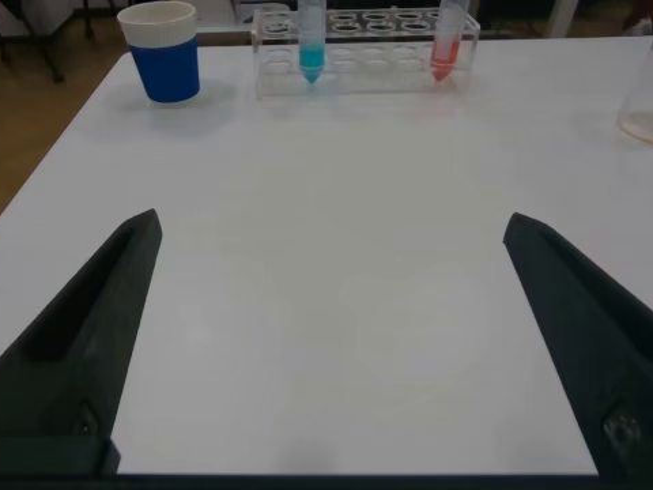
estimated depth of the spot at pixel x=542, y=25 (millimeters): 2935
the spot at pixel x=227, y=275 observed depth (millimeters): 302
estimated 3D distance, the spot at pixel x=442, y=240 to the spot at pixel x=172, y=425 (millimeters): 222
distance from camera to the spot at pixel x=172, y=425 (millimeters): 226
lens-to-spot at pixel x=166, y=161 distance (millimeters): 399
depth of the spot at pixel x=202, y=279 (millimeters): 298
